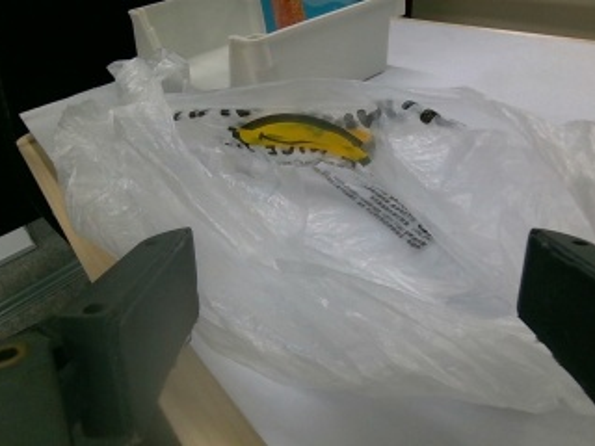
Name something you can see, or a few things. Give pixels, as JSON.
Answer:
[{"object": "bag", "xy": [346, 214]}]

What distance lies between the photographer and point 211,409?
7.10 inches

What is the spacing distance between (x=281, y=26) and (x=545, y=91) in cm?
28.3

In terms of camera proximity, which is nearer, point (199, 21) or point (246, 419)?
point (246, 419)

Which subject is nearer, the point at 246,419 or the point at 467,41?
the point at 246,419

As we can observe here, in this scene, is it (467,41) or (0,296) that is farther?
(0,296)

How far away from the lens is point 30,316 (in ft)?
4.059

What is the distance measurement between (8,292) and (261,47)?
1389 millimetres

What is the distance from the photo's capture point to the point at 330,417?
0.169 metres

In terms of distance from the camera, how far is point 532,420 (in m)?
0.153

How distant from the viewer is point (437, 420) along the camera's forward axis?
0.160 metres

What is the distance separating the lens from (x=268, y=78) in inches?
13.83

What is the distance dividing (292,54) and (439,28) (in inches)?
11.31

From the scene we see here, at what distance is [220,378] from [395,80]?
13.78 inches

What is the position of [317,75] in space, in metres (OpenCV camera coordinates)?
(0.019, -0.140, 0.382)

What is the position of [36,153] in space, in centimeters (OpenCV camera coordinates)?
(-28.0, -7.5, 44.8)

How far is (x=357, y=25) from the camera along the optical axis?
383 mm

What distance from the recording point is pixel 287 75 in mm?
361
